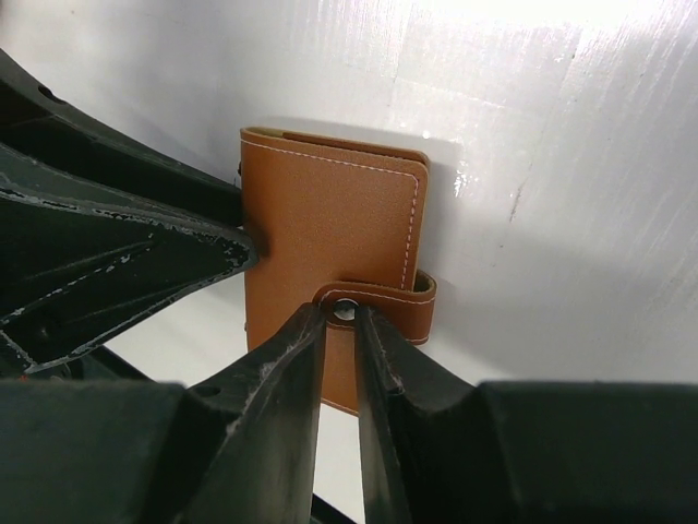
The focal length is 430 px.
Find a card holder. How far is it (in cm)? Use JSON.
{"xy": [333, 206], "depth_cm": 14.8}
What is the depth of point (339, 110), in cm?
15.3
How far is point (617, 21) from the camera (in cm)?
10.9
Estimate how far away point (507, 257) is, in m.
0.144
